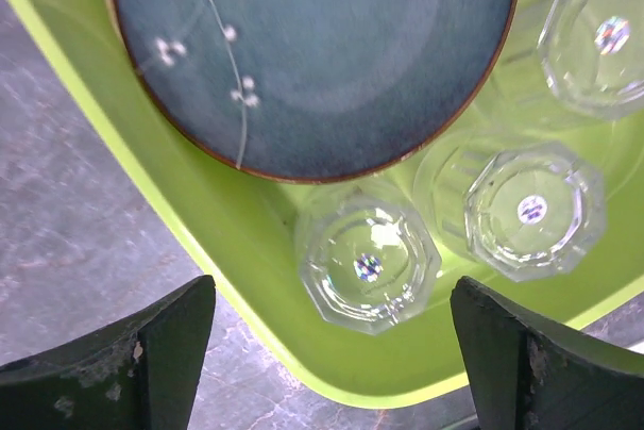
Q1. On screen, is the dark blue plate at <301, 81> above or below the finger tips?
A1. above

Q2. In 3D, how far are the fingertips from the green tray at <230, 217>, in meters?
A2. 0.11

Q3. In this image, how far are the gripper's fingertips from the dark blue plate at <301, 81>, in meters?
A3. 0.14

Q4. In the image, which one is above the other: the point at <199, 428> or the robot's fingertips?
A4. the robot's fingertips

